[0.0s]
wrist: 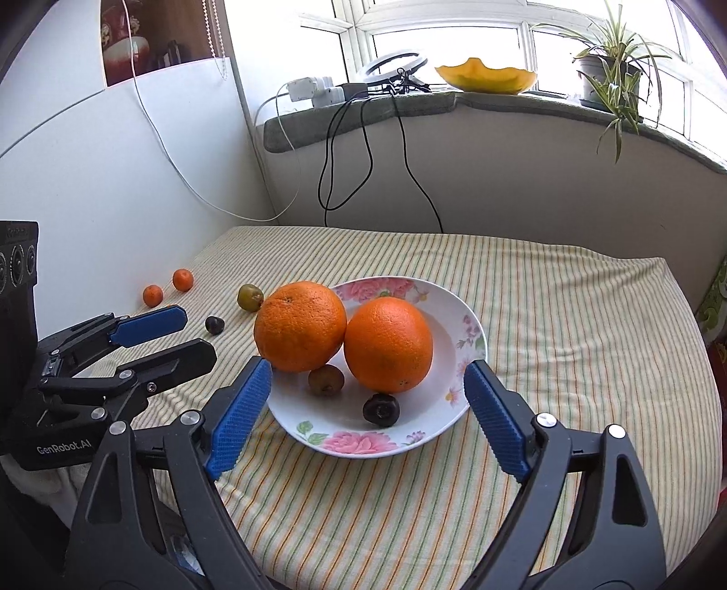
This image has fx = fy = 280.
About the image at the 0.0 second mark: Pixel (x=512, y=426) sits 0.068m from the camera.
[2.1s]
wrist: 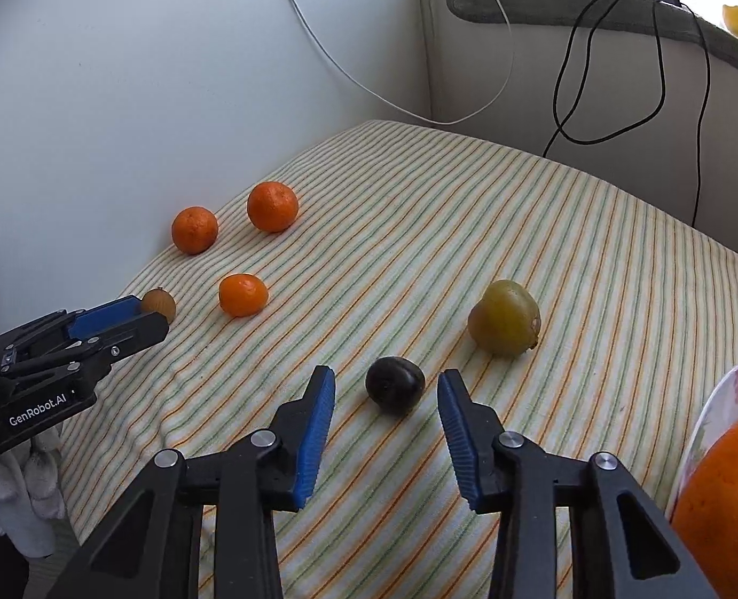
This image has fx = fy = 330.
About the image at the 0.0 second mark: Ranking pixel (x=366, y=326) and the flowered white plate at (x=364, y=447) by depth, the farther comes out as pixel (x=366, y=326).
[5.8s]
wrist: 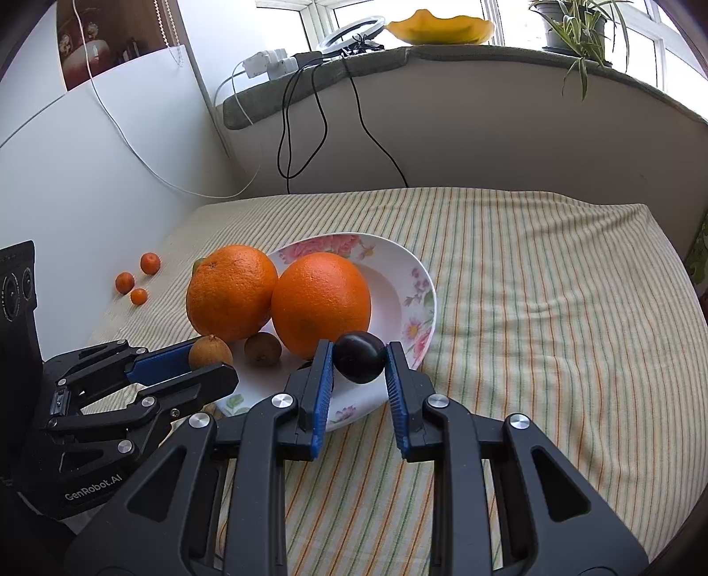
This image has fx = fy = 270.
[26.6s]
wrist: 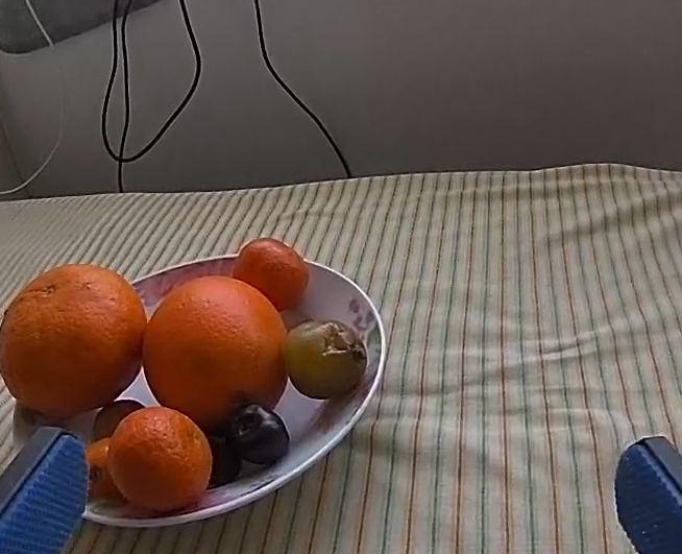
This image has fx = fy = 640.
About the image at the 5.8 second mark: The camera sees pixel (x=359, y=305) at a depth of 0.156m.
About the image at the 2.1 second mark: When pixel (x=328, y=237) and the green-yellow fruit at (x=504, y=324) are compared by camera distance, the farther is pixel (x=328, y=237).
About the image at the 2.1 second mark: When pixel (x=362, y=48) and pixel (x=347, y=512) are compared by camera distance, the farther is pixel (x=362, y=48).
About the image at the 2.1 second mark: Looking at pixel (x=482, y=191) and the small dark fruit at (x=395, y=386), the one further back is pixel (x=482, y=191).
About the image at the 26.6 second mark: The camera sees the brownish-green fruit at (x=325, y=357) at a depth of 0.252m.
